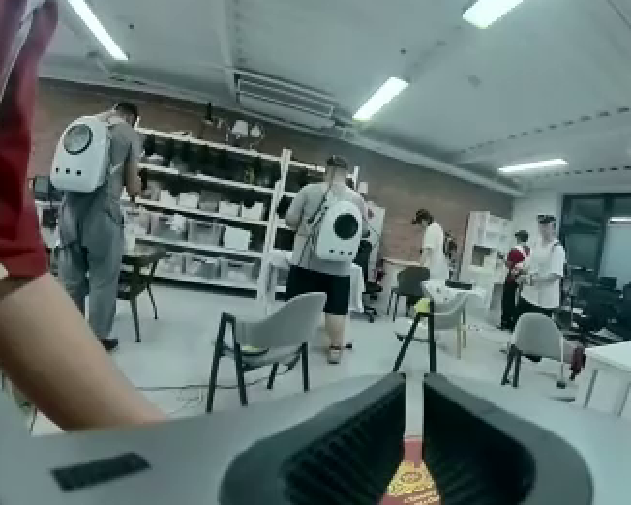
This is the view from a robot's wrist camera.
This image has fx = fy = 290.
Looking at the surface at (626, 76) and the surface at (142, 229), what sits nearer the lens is the surface at (626, 76).
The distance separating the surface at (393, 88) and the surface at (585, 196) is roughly 4.3 m.
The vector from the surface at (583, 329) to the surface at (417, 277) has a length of 2.6 m.
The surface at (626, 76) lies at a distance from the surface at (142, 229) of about 5.4 m.
